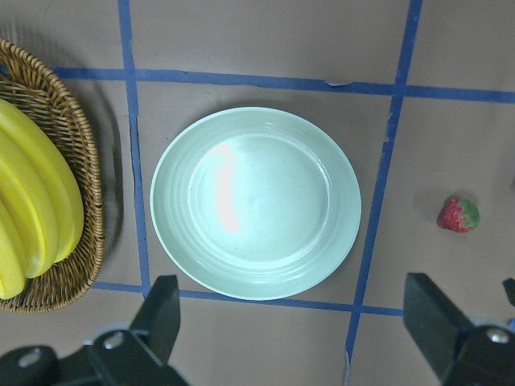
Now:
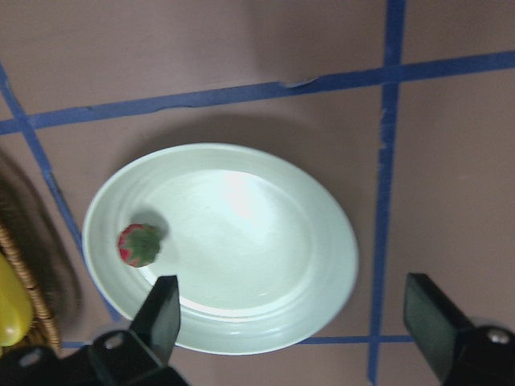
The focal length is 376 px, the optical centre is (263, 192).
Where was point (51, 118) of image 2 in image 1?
[154, 76]
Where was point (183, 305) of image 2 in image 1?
[206, 251]
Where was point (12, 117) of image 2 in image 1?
[123, 67]
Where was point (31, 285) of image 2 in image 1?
[99, 202]
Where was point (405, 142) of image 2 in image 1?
[402, 139]
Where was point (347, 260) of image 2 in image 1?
[349, 222]
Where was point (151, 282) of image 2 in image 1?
[187, 225]
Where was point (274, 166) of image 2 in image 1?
[313, 137]
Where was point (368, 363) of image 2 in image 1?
[343, 333]
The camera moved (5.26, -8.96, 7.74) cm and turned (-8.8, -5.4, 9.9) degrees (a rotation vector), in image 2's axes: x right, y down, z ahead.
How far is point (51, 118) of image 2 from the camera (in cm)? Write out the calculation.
Same point in image 1: (154, 76)
Lens distortion: small
Without the rotation = (154, 76) rotated by (8.8, 5.4, -9.9) degrees = (163, 32)
Parallax in x = 163 - 51 = 112 px
Pixels from centre = 163 - 263 = -100 px
Depth = (focal length * move right - pixels from centre * move ahead) / parallax = (376 * 5.26 - (-100) * 7.74) / 112 = (1977.76 - (-774)) / 112 = 2751.76 / 112 = 24.6 cm
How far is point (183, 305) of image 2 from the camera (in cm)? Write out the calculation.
Same point in image 1: (206, 251)
Lens distortion: small
Without the rotation = (206, 251) rotated by (8.8, 5.4, -9.9) degrees = (248, 198)
Parallax in y = 198 - 305 = -107 px
Pixels from centre = 198 - 192 = 6 px
Depth = (focal length * move down - pixels from centre * move ahead) / parallax = (376 * (-8.96) - 6 * 7.74) / (-107) = (-3368.96 - 46.44) / (-107) = -3415.4 / (-107) = 31.9 cm
